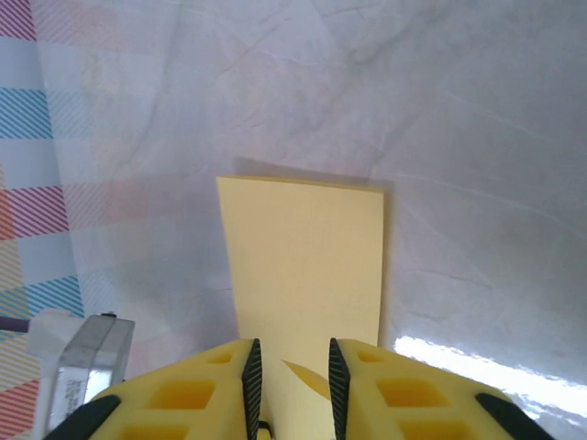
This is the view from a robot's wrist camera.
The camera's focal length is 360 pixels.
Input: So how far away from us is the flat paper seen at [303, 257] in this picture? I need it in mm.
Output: Maybe 172 mm.
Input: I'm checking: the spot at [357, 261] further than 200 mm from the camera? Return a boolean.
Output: false
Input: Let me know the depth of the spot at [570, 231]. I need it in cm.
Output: 9.2 cm from the camera.
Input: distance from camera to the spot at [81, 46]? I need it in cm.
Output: Roughly 39.8 cm.
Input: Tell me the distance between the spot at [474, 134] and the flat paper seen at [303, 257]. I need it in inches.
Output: Around 3.6 in.
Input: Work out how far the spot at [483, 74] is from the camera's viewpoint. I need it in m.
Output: Around 0.101 m.
